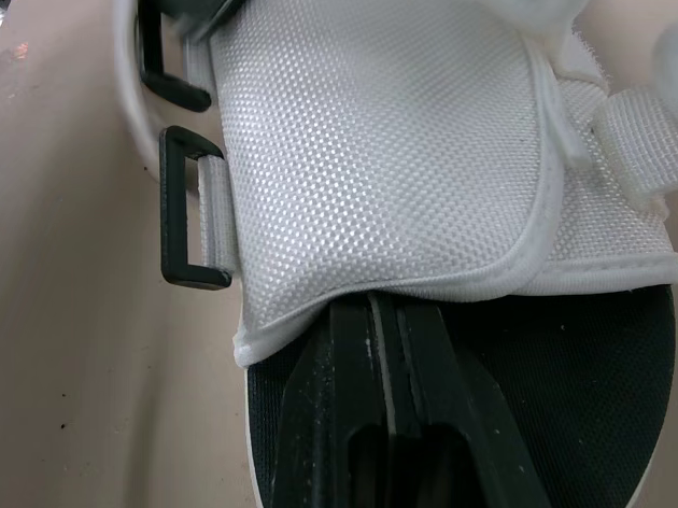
Q1. Where along the depth axis is the point at [516, 292], counting from the camera? A rough figure will do.
A1. Along the camera's viewing axis, the point at [516, 292] is 8 cm out.

Q2. Estimate the camera's range to the point at [417, 226]. A rough figure will do.
A2. Measured from the camera, the point at [417, 226] is 8 cm away.

Q3. Estimate the distance that separates the point at [516, 292] and the point at [257, 104]. A rough figure will do.
A3. Measured in 3D, the distance from the point at [516, 292] to the point at [257, 104] is 7 cm.

